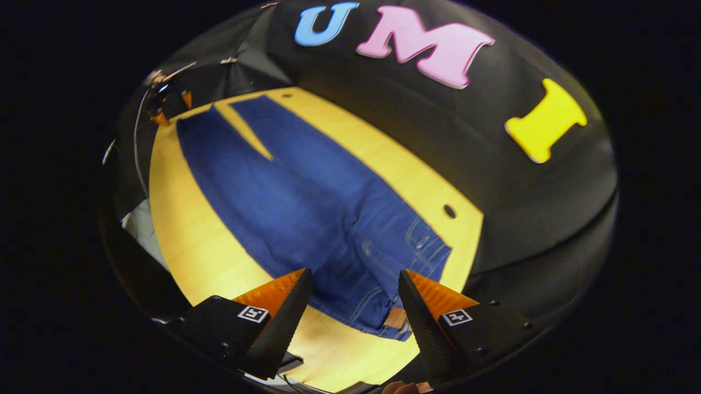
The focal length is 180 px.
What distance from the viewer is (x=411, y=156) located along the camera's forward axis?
510mm

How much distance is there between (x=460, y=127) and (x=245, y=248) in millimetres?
540

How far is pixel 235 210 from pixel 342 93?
20.79 inches

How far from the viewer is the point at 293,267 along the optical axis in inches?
8.97

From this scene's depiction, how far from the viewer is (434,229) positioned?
37.1 cm

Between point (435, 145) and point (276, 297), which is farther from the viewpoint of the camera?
point (435, 145)

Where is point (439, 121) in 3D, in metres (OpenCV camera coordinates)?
(0.229, -0.237, 0.371)

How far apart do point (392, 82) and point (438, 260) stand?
1.686 ft

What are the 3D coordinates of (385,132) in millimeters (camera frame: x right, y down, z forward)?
(110, -253, 518)

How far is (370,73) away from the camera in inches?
14.83

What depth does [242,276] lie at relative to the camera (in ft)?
0.65

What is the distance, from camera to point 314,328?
0.18m

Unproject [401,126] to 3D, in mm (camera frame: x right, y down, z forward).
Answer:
(148, -251, 462)

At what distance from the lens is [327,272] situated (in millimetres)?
239

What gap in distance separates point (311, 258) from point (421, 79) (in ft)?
1.66

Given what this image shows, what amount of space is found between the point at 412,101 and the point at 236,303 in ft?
1.75

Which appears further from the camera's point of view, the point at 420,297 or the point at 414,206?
the point at 414,206

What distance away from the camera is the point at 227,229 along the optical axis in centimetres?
23.0

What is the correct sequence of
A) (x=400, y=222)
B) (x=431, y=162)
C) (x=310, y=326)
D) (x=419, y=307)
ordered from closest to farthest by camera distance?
(x=419, y=307) → (x=310, y=326) → (x=400, y=222) → (x=431, y=162)

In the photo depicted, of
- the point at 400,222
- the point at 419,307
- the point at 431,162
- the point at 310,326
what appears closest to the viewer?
the point at 419,307

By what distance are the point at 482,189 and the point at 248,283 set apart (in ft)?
1.96

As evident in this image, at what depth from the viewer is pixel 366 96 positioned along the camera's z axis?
451 millimetres

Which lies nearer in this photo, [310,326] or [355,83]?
[310,326]
